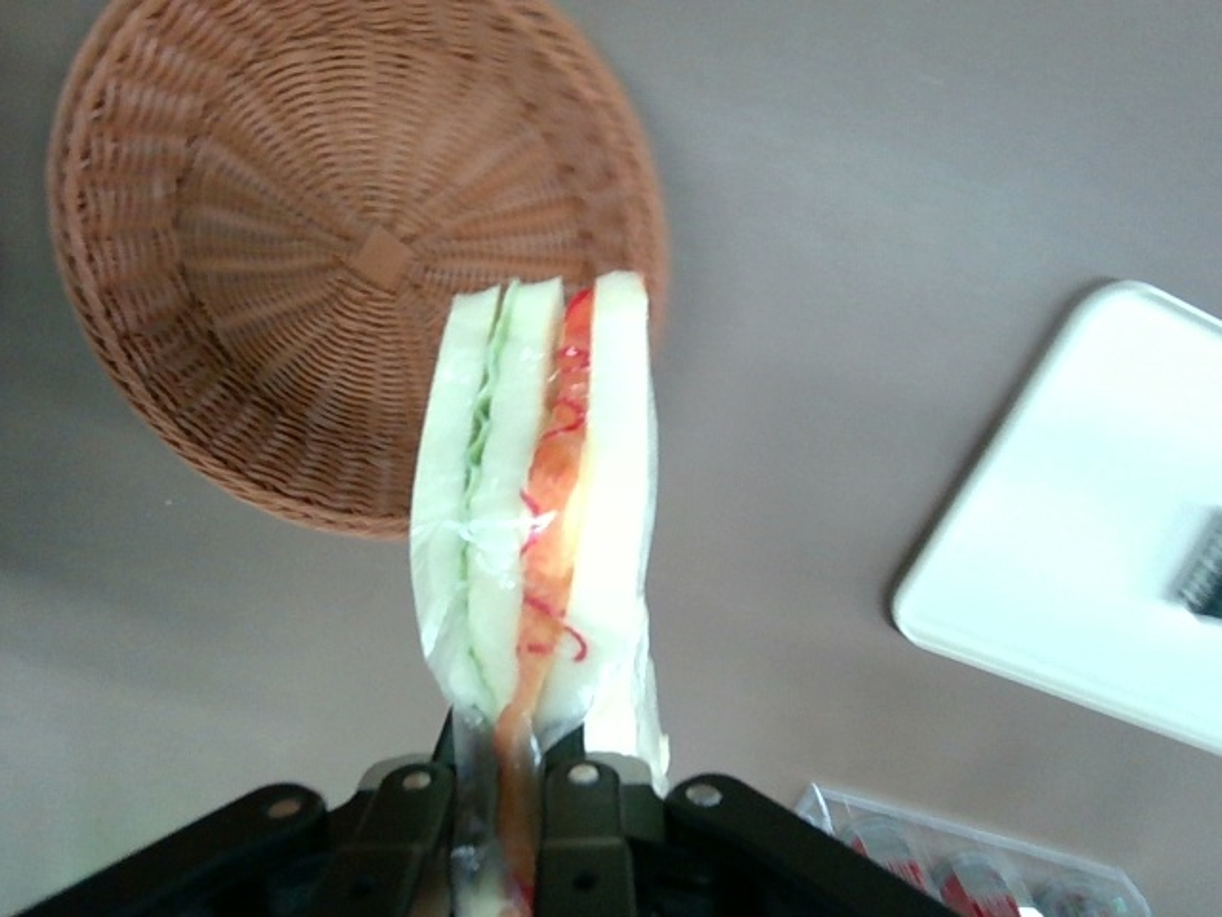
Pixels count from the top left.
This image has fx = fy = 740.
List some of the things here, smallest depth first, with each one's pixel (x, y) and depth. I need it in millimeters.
- brown wicker basket: [268, 216]; 386 mm
- white plastic tray: [1058, 562]; 506 mm
- clear plastic container: [974, 872]; 574 mm

